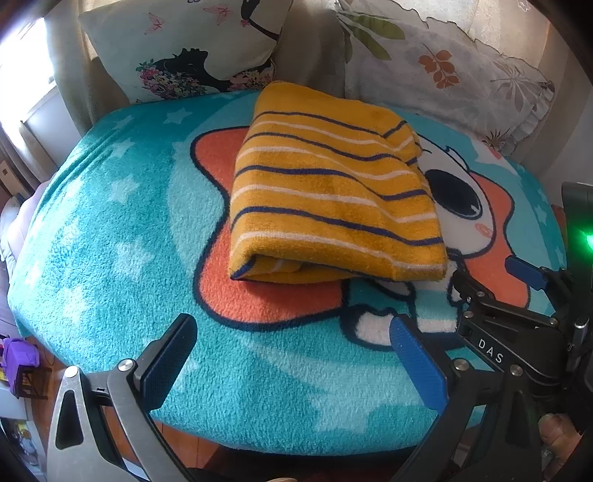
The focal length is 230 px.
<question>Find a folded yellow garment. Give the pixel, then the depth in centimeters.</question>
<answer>[326, 193], 17.5 cm</answer>
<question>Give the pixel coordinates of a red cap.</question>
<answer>There isn't a red cap in this view.</answer>
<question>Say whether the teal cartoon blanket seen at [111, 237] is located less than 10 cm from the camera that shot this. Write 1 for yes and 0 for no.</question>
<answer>0</answer>
